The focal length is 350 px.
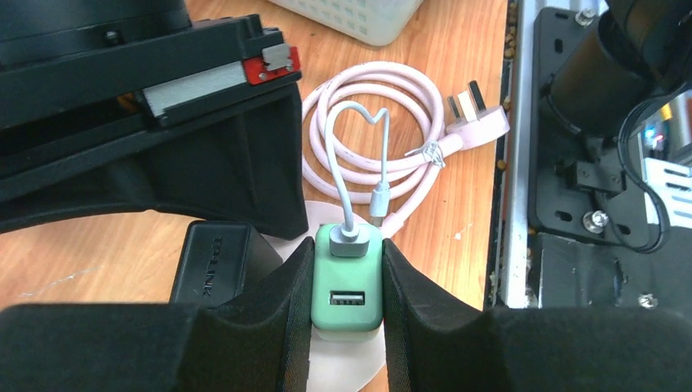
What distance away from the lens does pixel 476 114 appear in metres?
0.227

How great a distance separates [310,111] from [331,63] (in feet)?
0.150

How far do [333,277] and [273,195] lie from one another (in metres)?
0.050

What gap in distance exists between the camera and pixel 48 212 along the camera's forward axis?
9.2 cm

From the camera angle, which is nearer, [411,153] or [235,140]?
[235,140]

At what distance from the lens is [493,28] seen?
289 millimetres

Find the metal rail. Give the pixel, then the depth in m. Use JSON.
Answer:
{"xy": [510, 204], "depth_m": 0.229}

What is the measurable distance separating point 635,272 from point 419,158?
143mm

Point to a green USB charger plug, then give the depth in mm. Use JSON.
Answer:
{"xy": [348, 282], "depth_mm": 121}

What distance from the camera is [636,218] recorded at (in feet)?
0.706

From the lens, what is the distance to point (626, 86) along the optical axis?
0.623ft

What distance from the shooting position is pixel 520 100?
0.857ft

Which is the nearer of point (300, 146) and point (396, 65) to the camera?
point (300, 146)

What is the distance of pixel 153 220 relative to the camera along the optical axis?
8.40 inches

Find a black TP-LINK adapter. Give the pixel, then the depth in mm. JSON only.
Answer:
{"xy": [215, 261], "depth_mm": 125}

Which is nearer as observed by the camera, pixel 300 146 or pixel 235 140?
pixel 235 140

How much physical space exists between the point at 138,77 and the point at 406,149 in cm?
17.7

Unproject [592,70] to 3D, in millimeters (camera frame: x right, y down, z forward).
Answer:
(139, -75, 201)

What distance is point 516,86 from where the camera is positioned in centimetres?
26.9

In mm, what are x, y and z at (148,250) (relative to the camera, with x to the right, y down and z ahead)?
(-120, 30, 206)
